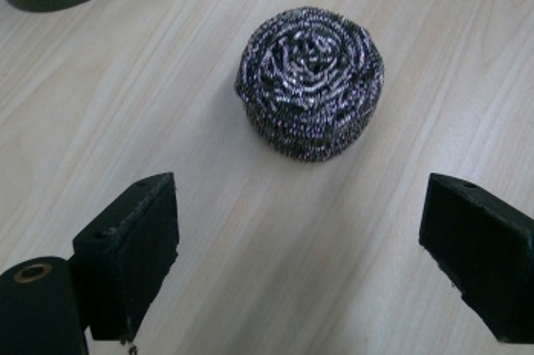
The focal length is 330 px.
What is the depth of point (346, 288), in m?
0.143
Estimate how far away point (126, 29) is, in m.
0.172
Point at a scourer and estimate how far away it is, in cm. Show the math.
Position in the image: (311, 81)
Edges: (275, 149), (341, 16)
Apparent size = √((341 − 275)² + (149 − 16)²) = 148 px
Actual size ≈ 5.9 cm
Distance = focal length × actual size / apparent size = 330 × 5.9 / 148 = 13.2 cm
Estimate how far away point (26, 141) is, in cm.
15.9
